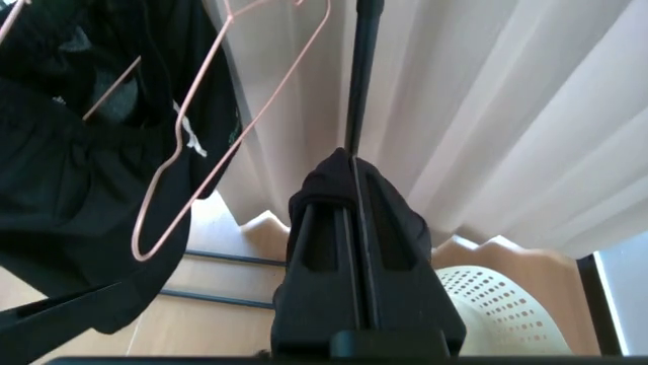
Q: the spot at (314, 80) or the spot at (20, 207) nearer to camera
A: the spot at (20, 207)
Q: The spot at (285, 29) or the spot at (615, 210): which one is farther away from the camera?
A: the spot at (615, 210)
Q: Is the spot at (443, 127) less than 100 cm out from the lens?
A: yes
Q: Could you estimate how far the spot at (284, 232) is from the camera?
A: ~134.7 cm
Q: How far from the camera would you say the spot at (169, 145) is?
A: ~58.3 cm
